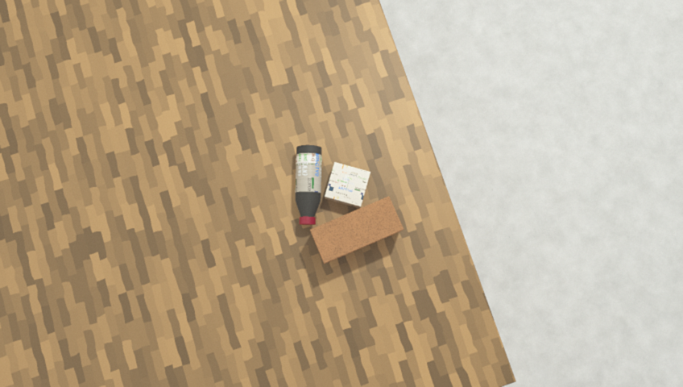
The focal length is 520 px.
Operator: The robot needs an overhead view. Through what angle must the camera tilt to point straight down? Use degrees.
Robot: Approx. 7°
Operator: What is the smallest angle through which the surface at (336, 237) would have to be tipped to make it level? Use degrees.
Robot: Approx. 0°
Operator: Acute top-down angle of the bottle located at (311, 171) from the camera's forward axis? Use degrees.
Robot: Approx. 1°
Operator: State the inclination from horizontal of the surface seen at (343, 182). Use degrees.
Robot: Approx. 0°
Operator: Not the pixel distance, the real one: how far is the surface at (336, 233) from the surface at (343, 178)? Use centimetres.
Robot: Approx. 11 cm
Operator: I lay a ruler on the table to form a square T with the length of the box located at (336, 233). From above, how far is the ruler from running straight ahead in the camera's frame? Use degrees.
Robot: Approx. 23°
